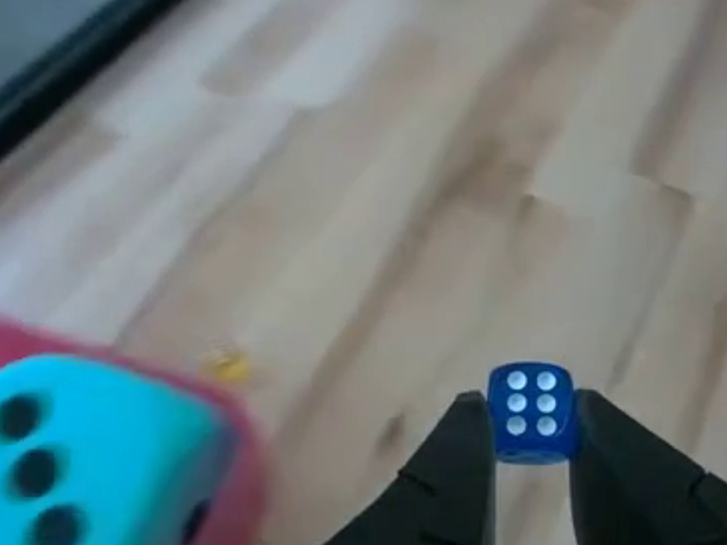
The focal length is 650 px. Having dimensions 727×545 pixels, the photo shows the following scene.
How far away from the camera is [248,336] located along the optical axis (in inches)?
12.98

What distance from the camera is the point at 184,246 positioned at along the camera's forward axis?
36.3 centimetres

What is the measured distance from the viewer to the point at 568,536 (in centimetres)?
26.0

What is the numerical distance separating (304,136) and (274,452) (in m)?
0.188

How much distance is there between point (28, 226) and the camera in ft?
1.249

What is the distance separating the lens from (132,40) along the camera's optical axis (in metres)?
0.452

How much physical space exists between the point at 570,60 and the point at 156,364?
1.000 feet

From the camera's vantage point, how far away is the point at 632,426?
8.5cm

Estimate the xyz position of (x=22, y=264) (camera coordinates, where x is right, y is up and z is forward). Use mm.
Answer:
(-173, 3, 367)

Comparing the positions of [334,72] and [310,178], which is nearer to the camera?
[310,178]

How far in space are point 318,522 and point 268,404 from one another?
0.060m

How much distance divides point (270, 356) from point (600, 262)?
0.573ft

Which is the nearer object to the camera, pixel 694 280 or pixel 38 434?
pixel 38 434

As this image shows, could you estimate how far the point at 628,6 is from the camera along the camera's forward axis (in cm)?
43.2

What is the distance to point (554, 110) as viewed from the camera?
38.8cm

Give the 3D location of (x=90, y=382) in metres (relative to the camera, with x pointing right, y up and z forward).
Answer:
(-0.090, -0.037, 0.234)

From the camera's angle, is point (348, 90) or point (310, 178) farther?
point (348, 90)

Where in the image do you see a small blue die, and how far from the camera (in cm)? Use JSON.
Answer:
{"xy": [528, 410], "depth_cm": 9.7}
